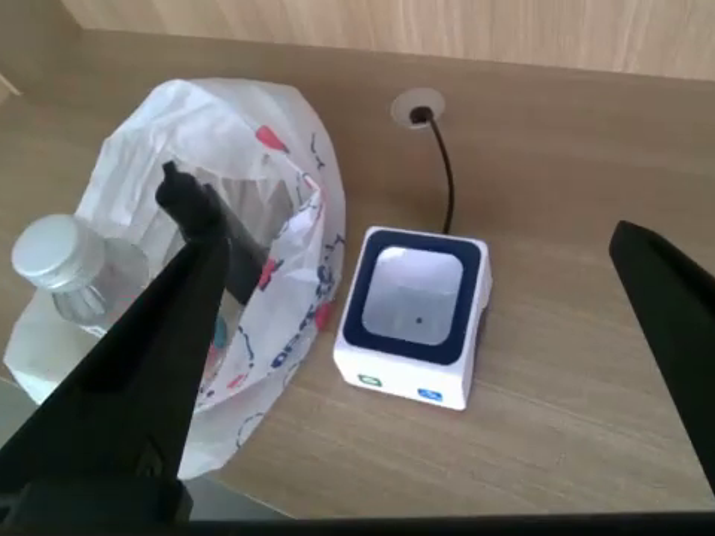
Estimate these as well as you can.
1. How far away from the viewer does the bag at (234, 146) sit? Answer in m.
~0.449 m
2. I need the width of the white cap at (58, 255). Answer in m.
~0.046 m
